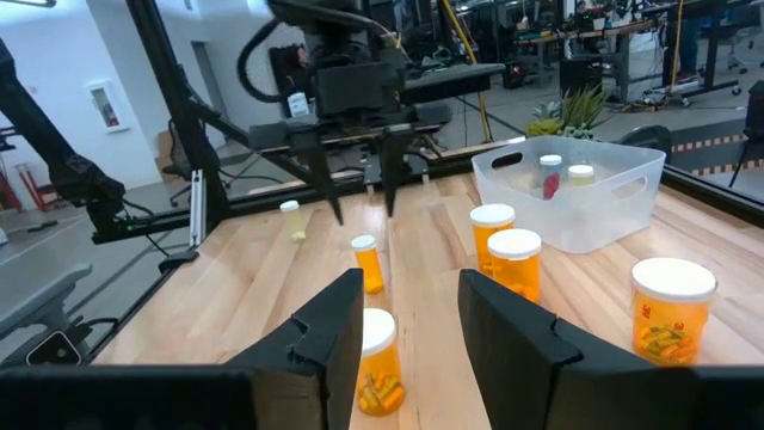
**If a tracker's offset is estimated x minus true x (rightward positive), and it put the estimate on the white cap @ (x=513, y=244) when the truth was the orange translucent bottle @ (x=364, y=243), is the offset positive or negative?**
positive

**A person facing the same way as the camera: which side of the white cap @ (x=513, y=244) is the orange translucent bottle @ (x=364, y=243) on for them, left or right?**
left

